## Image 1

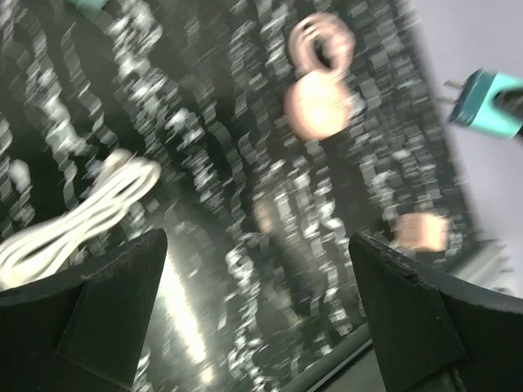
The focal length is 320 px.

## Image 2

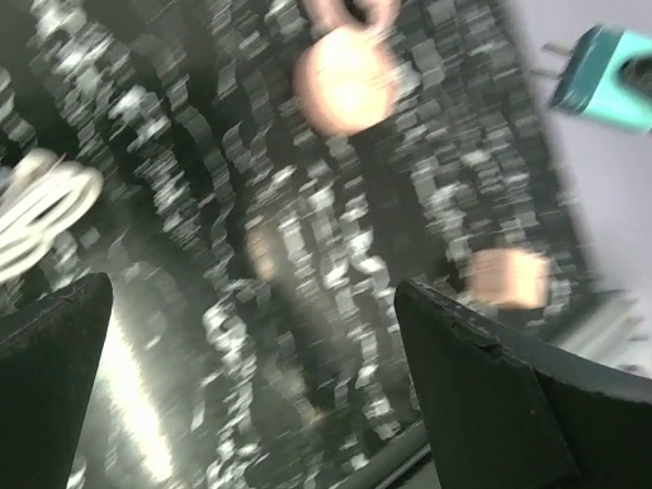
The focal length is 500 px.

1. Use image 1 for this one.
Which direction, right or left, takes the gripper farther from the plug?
Left
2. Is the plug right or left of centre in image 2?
Right
